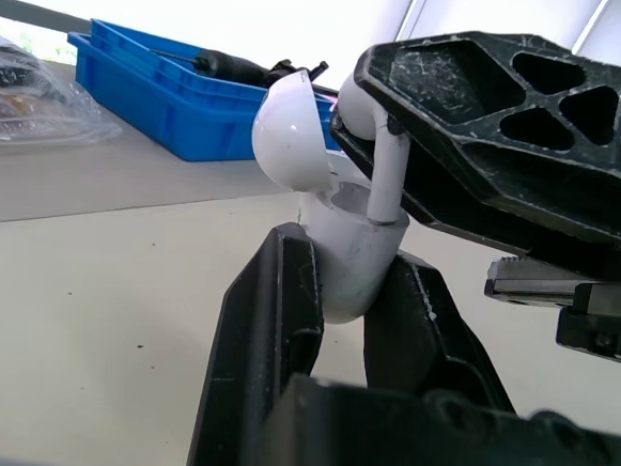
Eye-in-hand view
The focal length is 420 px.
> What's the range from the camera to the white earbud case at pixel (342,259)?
75 millimetres
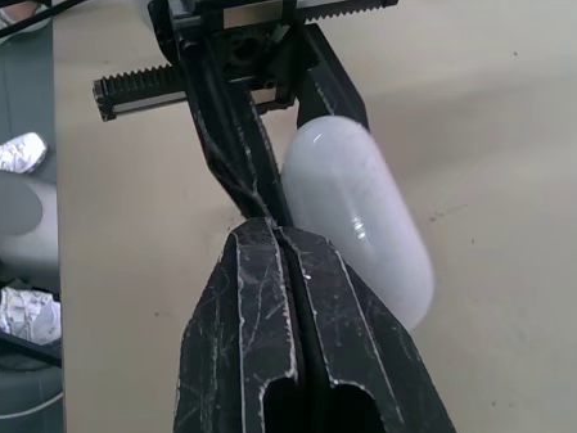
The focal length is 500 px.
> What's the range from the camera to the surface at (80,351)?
199 millimetres
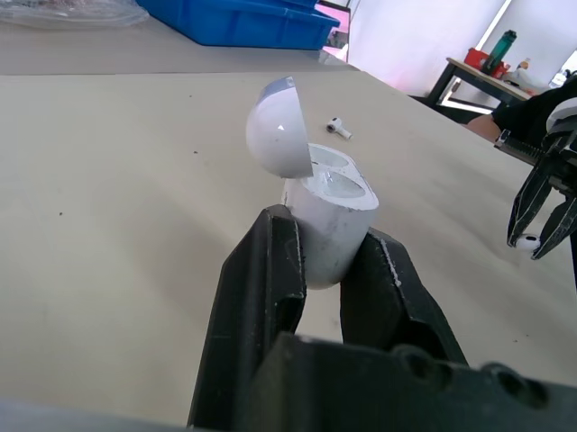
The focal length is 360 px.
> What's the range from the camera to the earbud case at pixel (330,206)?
75 millimetres
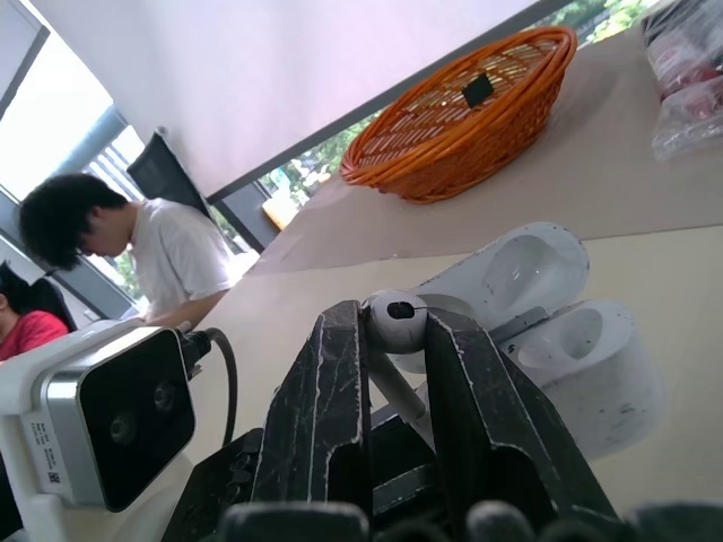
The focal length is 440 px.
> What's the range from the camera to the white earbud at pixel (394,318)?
94 millimetres
